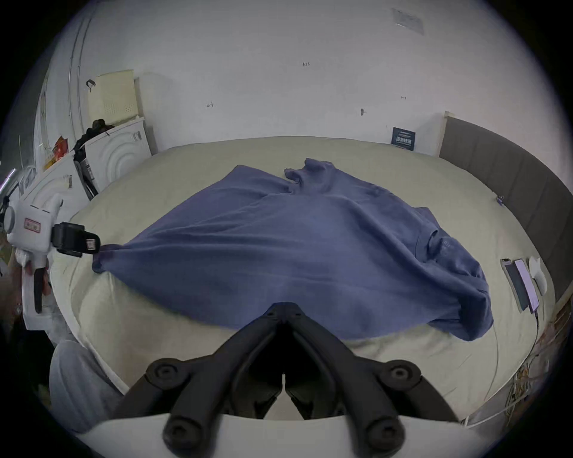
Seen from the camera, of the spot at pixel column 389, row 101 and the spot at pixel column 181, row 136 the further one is the spot at pixel column 181, row 136.
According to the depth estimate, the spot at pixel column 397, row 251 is 20.2 centimeters from the camera.
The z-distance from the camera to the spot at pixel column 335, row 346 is 6.1 centimeters.
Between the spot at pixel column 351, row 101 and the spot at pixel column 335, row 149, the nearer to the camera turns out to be the spot at pixel column 335, row 149.
